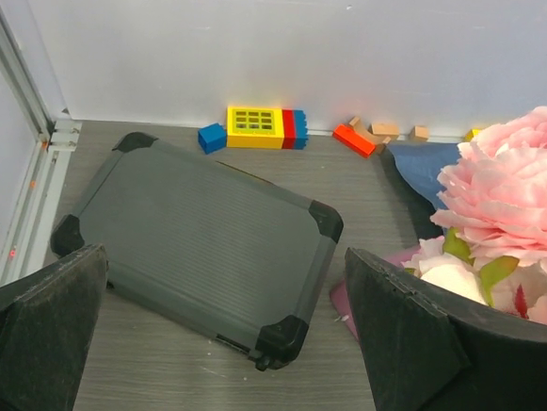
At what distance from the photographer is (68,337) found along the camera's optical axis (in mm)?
109

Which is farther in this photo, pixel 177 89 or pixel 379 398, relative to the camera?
pixel 177 89

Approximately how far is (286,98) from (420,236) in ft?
1.034

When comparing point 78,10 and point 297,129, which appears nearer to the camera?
point 78,10

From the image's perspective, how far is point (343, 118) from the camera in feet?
2.485

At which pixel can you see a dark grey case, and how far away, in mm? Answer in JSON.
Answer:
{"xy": [200, 232], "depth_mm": 507}

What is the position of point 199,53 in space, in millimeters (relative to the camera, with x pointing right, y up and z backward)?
(-114, 233, -613)

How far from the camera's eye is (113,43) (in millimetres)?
585

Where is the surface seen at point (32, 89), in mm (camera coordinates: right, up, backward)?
(-395, 191, -627)

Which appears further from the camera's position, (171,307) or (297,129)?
(297,129)

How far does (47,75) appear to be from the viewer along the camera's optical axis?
0.622 metres

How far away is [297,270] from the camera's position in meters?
0.501

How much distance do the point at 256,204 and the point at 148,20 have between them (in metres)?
0.304

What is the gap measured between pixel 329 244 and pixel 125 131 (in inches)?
16.38

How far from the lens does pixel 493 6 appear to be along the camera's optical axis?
58.6 centimetres

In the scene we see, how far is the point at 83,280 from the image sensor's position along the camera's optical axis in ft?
0.395

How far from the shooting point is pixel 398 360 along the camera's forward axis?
10.6cm

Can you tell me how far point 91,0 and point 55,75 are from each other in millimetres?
162
